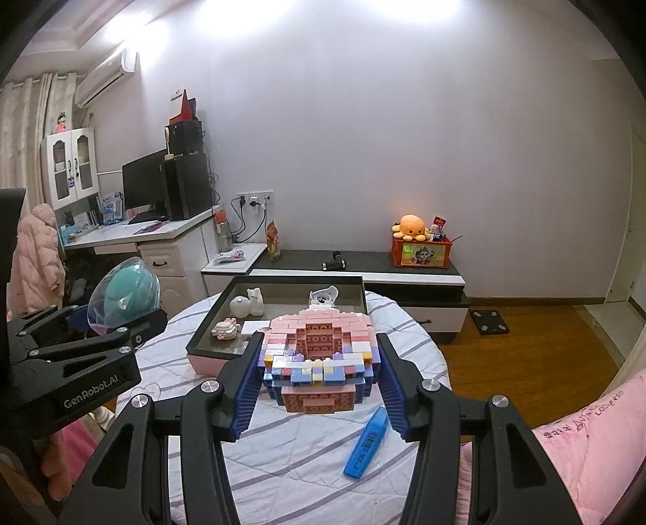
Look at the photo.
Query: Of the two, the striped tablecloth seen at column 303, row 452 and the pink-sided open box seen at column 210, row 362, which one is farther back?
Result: It would be the pink-sided open box.
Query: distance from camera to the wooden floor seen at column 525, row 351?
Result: Its depth is about 1.130 m.
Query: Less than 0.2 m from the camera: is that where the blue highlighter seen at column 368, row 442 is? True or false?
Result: false
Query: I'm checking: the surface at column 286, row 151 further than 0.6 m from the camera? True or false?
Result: true
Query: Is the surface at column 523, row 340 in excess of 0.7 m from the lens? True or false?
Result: true
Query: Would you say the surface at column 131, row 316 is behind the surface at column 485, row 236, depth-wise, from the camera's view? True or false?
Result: false
